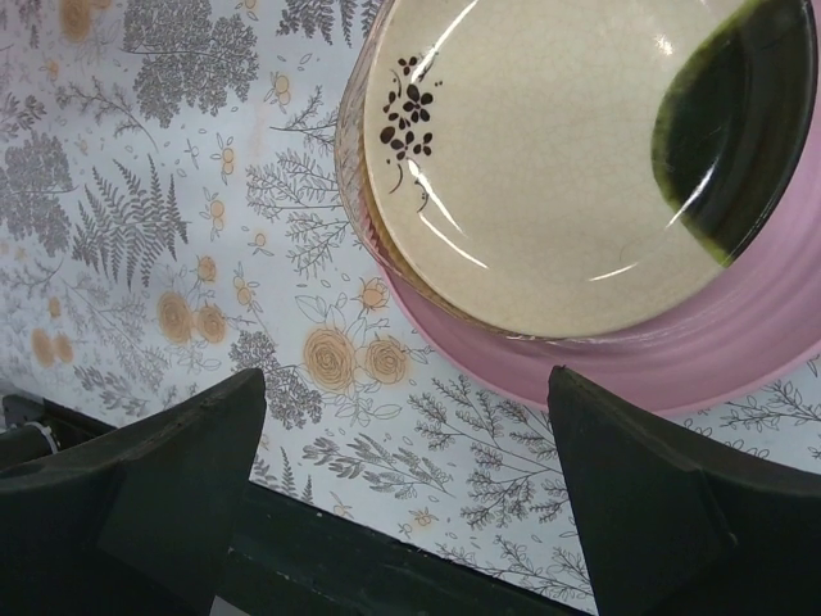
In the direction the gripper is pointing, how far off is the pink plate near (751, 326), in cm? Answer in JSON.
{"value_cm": 4.1}
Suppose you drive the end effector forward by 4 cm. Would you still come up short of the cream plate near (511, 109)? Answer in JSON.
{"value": true}
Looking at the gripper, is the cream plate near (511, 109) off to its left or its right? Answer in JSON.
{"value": "right"}
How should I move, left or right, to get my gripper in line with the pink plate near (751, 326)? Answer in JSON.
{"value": "right"}
